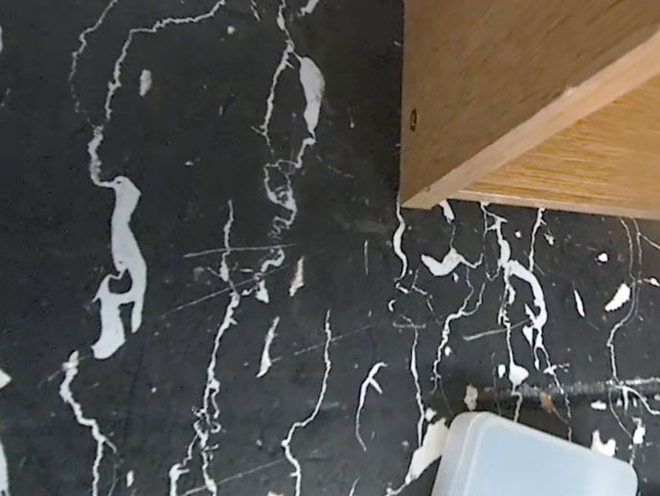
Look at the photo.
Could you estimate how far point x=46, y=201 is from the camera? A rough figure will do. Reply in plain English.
From where the picture was taken, point x=46, y=201 is about 0.23 m away.
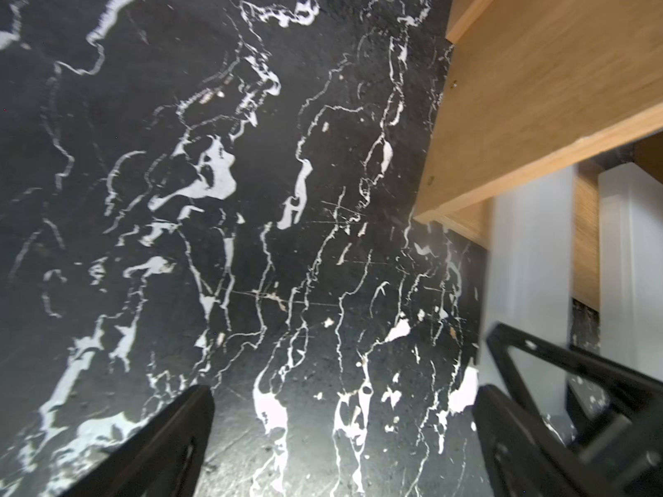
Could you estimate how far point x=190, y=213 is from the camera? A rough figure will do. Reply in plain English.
From where the picture was taken, point x=190, y=213 is about 0.17 m away.
